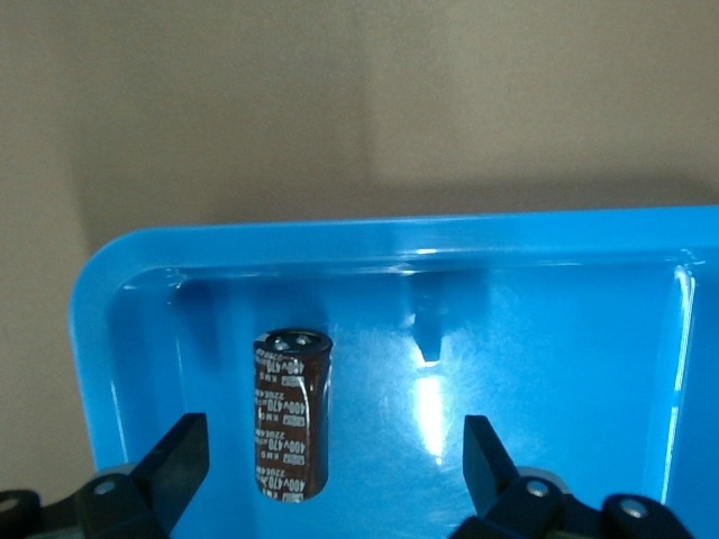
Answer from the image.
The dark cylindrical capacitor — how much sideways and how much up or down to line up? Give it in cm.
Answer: 1.6 cm left and 1.3 cm up
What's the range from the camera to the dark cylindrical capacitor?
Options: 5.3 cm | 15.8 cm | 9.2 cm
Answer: 15.8 cm
